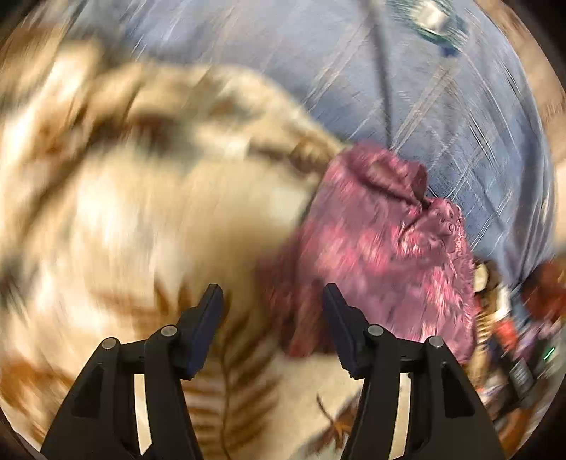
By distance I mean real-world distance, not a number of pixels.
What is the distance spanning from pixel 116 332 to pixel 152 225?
75 millimetres

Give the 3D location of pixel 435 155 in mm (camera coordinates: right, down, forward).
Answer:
(254, -118, 253)

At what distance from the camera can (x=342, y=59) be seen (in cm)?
19.8

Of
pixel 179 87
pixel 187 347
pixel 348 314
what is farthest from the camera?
pixel 179 87

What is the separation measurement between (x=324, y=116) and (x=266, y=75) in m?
0.092

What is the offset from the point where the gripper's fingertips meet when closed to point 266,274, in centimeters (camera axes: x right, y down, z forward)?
(-0.4, -0.2, 3.1)

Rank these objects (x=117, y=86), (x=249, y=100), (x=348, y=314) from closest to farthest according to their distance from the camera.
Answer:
(x=348, y=314), (x=117, y=86), (x=249, y=100)

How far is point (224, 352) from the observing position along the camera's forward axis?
5.04 inches

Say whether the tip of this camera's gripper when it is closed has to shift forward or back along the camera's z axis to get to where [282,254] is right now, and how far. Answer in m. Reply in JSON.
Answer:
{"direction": "forward", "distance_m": 0.040}

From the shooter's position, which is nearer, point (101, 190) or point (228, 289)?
point (101, 190)

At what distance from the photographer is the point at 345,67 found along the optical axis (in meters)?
0.204

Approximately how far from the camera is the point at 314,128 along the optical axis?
245 mm

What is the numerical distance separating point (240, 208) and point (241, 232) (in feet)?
0.062

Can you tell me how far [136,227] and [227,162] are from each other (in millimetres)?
87

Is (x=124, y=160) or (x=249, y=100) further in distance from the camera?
(x=249, y=100)

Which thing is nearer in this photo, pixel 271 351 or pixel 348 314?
pixel 348 314

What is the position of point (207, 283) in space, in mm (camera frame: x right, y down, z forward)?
(-44, 36, 141)

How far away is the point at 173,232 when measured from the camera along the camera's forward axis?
12.7cm

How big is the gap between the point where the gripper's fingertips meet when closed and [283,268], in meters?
0.035

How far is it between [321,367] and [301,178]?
6.90 inches

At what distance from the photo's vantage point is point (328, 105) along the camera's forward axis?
24.0cm

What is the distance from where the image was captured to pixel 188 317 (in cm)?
8.4

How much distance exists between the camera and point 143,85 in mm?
135

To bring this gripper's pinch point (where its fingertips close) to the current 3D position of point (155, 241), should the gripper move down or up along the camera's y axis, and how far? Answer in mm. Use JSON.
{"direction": "up", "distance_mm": 28}

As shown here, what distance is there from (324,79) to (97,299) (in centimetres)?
31.4

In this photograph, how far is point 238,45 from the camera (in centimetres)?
19.5

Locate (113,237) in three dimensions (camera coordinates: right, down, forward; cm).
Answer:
(-9.1, 0.4, 10.0)
